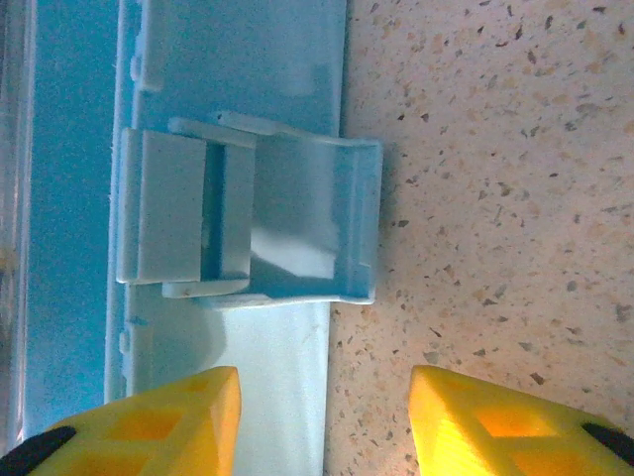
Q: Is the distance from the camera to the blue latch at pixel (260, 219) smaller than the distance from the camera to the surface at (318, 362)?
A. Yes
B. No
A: A
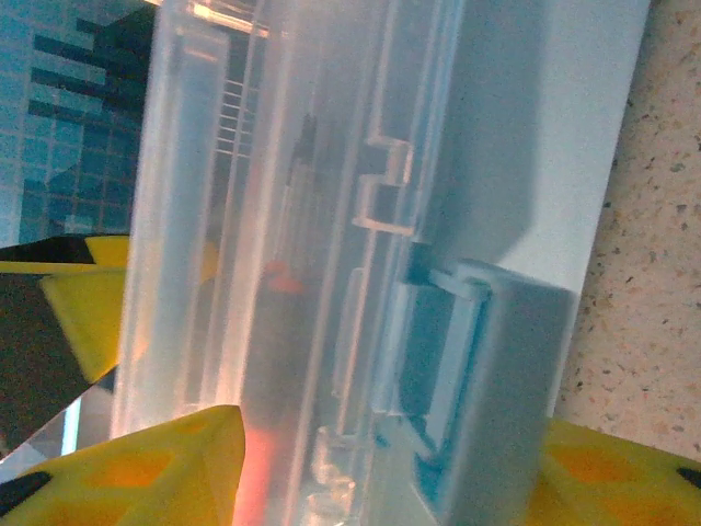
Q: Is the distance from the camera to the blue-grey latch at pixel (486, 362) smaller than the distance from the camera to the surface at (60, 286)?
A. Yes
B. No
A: A
